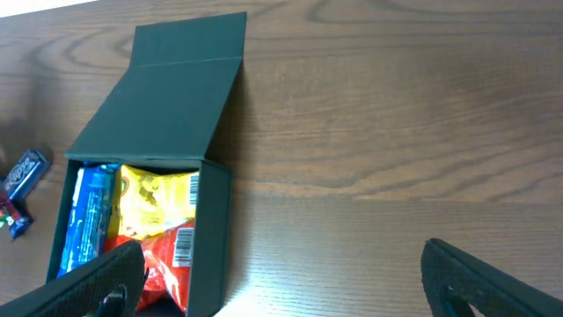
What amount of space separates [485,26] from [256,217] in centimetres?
36.8

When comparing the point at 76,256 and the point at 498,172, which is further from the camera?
the point at 76,256

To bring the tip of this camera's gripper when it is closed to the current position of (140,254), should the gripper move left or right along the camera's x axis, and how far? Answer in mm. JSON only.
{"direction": "left", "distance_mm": 46}

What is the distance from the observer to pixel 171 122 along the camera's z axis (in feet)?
1.17

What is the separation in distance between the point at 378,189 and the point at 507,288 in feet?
0.94

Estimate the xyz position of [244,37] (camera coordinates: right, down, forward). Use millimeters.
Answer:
(-51, -179, 426)

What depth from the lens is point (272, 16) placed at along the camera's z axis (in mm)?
422

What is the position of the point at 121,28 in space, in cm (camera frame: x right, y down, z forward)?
(-27.4, -22.3, 49.3)

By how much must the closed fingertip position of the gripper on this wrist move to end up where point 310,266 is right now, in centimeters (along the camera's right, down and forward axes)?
(3.8, 9.6, 24.7)

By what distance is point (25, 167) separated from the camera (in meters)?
0.46

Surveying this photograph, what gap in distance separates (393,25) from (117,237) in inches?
17.90

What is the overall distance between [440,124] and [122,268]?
13.92 inches

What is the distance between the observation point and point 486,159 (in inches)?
12.49

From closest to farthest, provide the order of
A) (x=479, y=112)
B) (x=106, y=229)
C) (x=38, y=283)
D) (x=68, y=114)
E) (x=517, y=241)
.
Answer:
(x=517, y=241) → (x=479, y=112) → (x=106, y=229) → (x=38, y=283) → (x=68, y=114)

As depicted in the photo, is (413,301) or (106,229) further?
(106,229)

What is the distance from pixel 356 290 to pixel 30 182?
0.53 m

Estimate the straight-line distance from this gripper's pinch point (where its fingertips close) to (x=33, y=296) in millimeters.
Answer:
62

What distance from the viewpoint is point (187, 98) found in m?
0.38

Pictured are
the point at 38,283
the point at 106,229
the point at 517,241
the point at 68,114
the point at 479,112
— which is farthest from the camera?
the point at 68,114

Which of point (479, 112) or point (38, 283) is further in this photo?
point (38, 283)

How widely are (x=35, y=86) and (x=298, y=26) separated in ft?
1.61

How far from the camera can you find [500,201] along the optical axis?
1.004ft

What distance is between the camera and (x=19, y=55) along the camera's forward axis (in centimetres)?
54.5

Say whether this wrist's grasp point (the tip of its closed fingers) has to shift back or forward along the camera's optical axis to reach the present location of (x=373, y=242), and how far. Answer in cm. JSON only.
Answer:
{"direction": "forward", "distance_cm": 23.5}

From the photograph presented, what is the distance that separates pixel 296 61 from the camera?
39.8 centimetres

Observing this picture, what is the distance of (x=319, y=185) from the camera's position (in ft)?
1.17

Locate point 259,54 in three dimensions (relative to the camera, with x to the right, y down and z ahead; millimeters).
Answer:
(-29, -149, 415)
